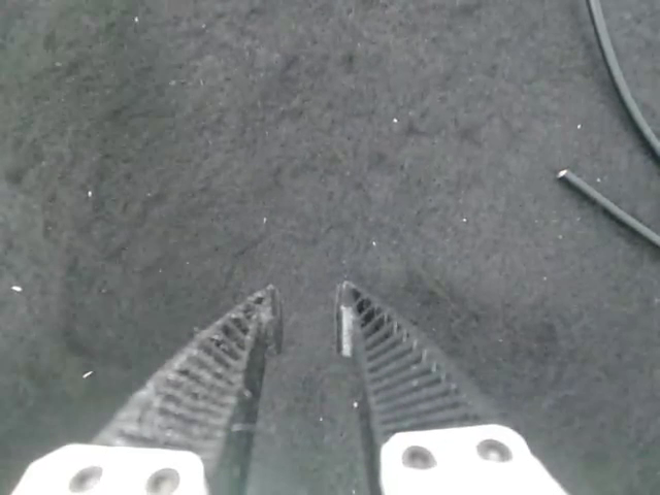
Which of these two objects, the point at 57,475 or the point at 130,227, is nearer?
the point at 57,475

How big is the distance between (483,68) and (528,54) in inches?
0.60

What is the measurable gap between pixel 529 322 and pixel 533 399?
0.078ft

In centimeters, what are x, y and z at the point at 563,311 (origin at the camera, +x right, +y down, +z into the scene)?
(7.5, 2.2, 14.8)

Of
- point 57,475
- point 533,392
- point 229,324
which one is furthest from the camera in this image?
point 533,392

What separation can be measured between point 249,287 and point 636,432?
0.425 ft

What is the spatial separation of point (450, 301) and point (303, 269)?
48 millimetres

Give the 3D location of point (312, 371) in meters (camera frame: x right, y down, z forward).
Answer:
(-0.004, 0.042, 0.152)

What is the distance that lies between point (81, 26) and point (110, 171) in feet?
0.168

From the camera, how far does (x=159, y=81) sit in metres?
0.159

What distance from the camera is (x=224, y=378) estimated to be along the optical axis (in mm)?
94

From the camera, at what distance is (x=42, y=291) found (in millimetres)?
159

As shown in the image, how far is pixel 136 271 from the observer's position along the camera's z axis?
0.157 metres

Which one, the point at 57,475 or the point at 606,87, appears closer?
the point at 57,475

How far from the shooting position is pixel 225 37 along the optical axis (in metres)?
0.158

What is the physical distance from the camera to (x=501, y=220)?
5.95 inches

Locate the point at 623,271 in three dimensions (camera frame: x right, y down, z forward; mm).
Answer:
(94, 10, 148)

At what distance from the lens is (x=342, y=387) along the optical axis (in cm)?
15.1

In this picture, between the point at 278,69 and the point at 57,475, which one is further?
the point at 278,69

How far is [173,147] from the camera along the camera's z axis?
15.8cm

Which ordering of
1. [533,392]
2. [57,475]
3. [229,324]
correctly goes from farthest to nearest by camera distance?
1. [533,392]
2. [229,324]
3. [57,475]

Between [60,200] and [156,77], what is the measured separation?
0.053m

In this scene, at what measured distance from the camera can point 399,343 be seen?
0.104 m
